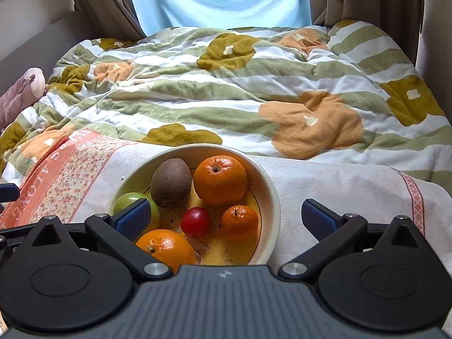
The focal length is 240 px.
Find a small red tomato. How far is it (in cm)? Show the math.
Position in the image: (196, 222)
Opposite edges: (181, 218), (209, 225)
Size in the image = √((209 - 181)² + (225 - 218)²) = 29 px
Physical size ≈ 3.0 cm
Depth = focal length · physical size / size in the image = 240 · 3.0 / 29 = 24.8 cm
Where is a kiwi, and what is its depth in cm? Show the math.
Position in the image: (171, 182)
Opposite edges: (151, 179), (191, 187)
Size in the image = √((191 - 151)² + (187 - 179)²) = 41 px
Physical size ≈ 4.8 cm
Depth = focal length · physical size / size in the image = 240 · 4.8 / 41 = 28.1 cm
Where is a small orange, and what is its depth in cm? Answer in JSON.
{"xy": [240, 222], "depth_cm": 21.6}
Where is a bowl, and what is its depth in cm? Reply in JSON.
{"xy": [271, 203], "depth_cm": 22.8}
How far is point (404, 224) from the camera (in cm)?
6.8
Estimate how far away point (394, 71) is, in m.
0.650
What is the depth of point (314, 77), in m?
0.685
